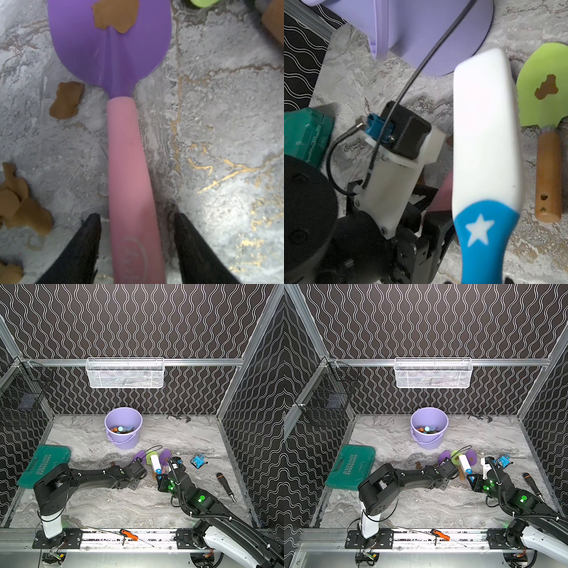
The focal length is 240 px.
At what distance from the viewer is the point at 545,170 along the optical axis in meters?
0.197

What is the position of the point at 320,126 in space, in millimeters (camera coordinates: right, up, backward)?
(-211, 28, -563)

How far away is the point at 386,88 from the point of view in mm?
496

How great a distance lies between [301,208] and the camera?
11.2 centimetres

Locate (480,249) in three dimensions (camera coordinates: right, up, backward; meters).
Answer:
(0.020, -0.037, -0.083)

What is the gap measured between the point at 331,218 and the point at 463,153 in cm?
6.5

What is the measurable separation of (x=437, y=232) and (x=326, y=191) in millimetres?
117

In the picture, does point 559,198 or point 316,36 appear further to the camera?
point 316,36

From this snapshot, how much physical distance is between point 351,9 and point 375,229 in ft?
0.688

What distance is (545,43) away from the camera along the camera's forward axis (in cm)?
27.6

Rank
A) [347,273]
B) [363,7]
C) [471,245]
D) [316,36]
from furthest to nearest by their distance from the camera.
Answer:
1. [316,36]
2. [363,7]
3. [347,273]
4. [471,245]

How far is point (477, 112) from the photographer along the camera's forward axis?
11.9cm

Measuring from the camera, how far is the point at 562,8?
0.275 metres

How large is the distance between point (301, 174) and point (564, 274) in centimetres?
20.7

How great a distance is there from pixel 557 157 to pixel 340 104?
520 millimetres

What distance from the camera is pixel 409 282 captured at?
197mm

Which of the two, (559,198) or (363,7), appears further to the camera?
(363,7)

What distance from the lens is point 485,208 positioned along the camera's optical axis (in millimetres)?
93

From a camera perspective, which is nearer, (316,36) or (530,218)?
(530,218)

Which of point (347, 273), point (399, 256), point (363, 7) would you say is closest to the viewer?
point (347, 273)

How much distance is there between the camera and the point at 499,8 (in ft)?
1.151

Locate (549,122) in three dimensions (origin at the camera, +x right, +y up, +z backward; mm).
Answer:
(131, 20, -231)

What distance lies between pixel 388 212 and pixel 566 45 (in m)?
0.256
